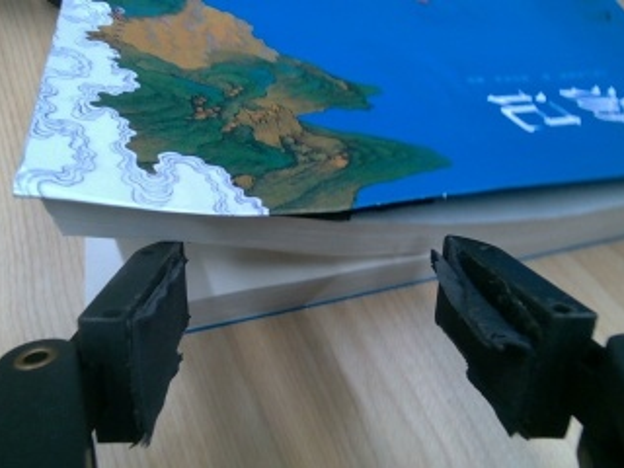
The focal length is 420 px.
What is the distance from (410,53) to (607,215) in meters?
0.090

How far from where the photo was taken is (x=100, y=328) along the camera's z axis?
2.40 inches

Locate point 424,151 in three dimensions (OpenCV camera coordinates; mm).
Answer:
(33, -24, 128)

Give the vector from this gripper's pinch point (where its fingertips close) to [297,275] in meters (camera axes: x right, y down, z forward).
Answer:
(-0.004, 0.004, 0.017)

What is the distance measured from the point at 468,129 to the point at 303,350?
90 mm

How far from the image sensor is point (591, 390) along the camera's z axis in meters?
0.068

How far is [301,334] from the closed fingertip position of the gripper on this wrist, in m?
0.032

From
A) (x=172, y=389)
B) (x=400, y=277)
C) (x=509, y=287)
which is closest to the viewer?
(x=509, y=287)

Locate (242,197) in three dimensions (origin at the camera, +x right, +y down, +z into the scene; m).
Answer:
(-0.015, -0.008, 0.090)

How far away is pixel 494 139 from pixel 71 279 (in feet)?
0.478

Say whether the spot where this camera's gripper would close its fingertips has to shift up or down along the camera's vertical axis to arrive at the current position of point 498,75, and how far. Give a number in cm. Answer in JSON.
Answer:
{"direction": "up", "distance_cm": 6.9}

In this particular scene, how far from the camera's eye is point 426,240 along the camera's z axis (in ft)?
0.393

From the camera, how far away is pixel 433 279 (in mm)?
153

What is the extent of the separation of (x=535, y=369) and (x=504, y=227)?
64mm

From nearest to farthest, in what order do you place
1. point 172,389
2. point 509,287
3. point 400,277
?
1. point 509,287
2. point 172,389
3. point 400,277

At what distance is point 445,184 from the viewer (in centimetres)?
12.5

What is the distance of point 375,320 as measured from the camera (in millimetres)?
141

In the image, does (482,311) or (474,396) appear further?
(474,396)

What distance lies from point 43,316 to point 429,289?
0.126 meters

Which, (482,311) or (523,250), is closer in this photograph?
(482,311)

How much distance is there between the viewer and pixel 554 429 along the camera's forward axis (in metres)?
0.073

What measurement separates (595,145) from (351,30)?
0.315 feet

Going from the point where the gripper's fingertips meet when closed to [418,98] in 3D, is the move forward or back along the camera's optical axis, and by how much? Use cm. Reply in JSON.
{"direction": "forward", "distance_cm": 2.9}

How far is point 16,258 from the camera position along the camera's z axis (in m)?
0.131

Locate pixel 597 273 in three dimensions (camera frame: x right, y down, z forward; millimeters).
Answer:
(106, 15, 167)

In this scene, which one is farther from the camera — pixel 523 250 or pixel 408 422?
pixel 523 250

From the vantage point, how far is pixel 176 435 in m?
0.114
